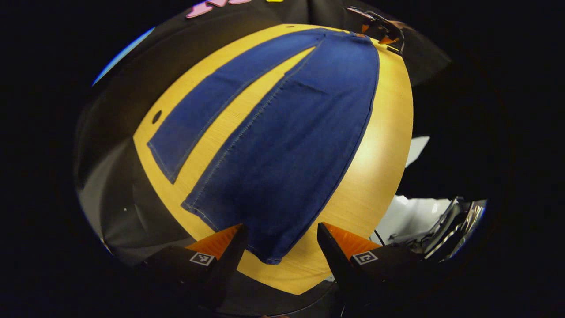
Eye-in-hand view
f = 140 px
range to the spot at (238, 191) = 19 cm
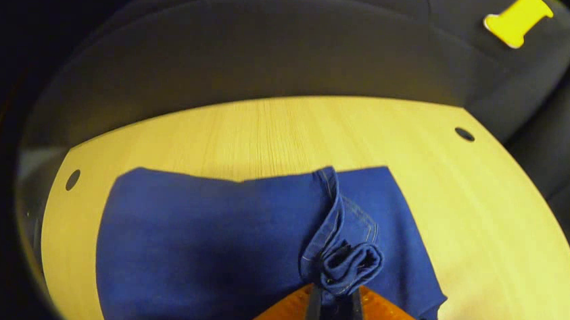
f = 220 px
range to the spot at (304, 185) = 20 cm
